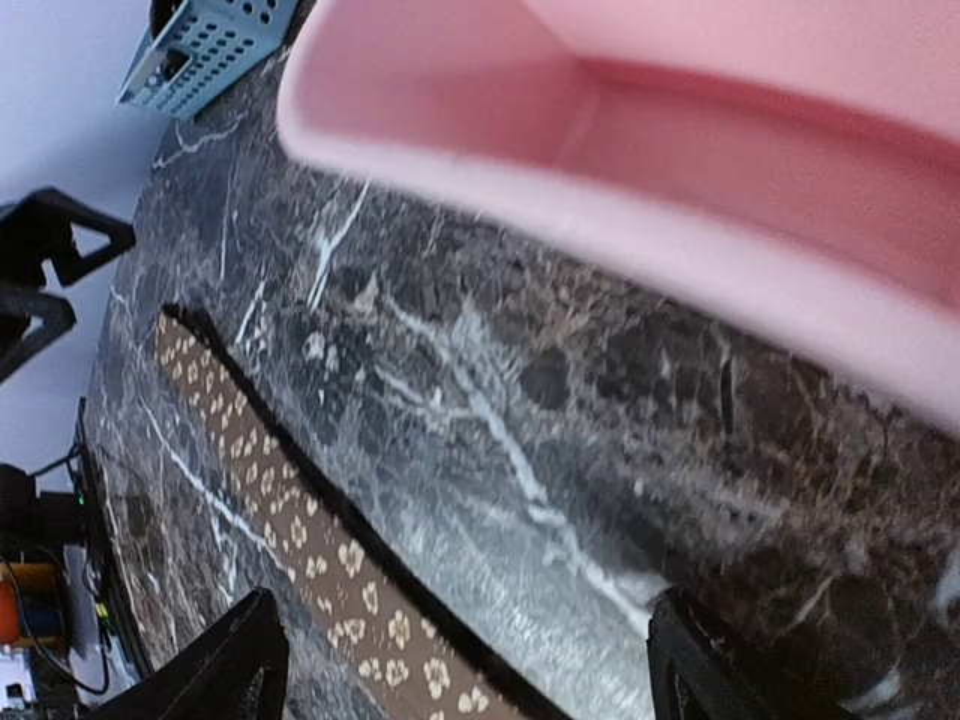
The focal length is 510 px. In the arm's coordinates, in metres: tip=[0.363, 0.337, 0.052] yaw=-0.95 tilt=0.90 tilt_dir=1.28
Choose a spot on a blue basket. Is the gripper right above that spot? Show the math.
Blue basket: at (212, 41)
Where the gripper would land: (562, 586)
Error right in the picture ≈ -0.222 m
Error up in the picture ≈ 0.321 m
Picture right, in the arm's axes = (cos(yaw), sin(yaw)) = (cos(-0.95), sin(-0.95)) = (0.582, -0.813)
Picture up, in the arm's axes = (-sin(yaw), cos(yaw)) = (0.813, 0.582)
Move = error right × picture right + error up × picture up = -0.222 × (0.582, -0.813) + 0.321 × (0.813, 0.582) = (0.132, 0.367) m
Target = tip + move = (0.363, 0.337) + (0.132, 0.367) = (0.495, 0.704) m
Distance to move = √(0.132² + 0.367²) = 0.390 m
Lined up (within 0.02 m)? 0.390 ≥ 0.02, so no
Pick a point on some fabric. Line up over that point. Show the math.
Fabric: at (417, 659)
Where the gripper would land: (562, 586)
Error right in the picture ≈ -0.047 m
Error up in the picture ≈ -0.029 m
Picture right, in the arm's axes = (cos(yaw), sin(yaw)) = (cos(-0.95), sin(-0.95)) = (0.582, -0.813)
Picture up, in the arm's axes = (-sin(yaw), cos(yaw)) = (0.813, 0.582)
Move = error right × picture right + error up × picture up = -0.047 × (0.582, -0.813) + (-0.029) × (0.813, 0.582) = (-0.051, 0.021) m
Target = tip + move = (0.363, 0.337) + (-0.051, 0.021) = (0.312, 0.358) m
Distance to move = √((-0.051)² + 0.021²) = 0.055 m
Already lined up (within 0.02 m)? 0.055 ≥ 0.02, so no
